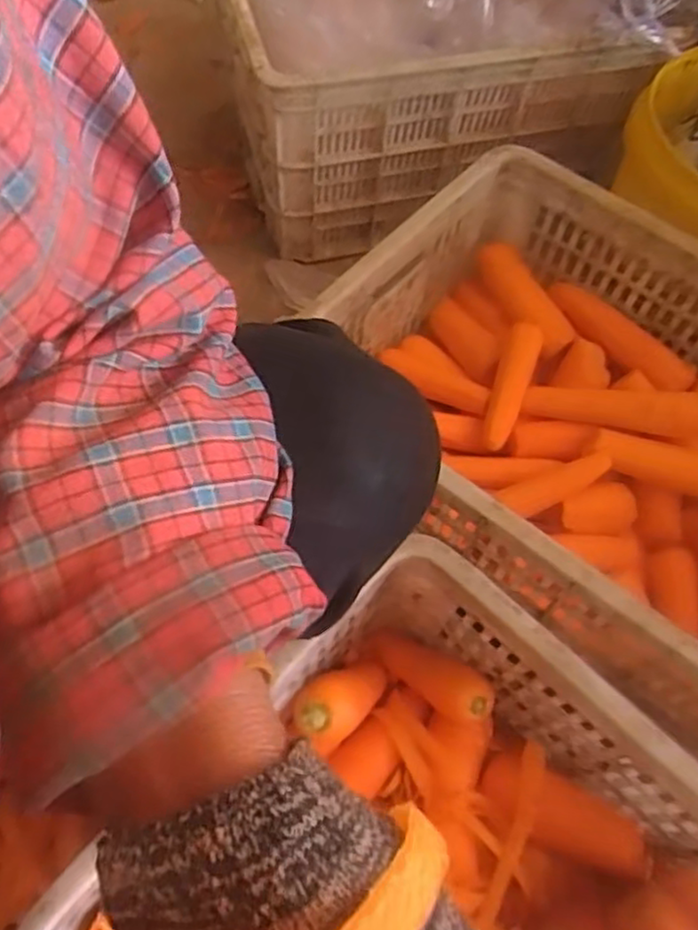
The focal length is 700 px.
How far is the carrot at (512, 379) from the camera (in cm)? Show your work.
Edge pixels: (532, 324), (488, 451)
True span ≈ 12.6 cm
Span in pixels = √((532 - 488)² + (451 - 324)²) = 134 px
Distance = focal length · true span / span in pixels = 700 · 12.6 / 134 = 65.8 cm
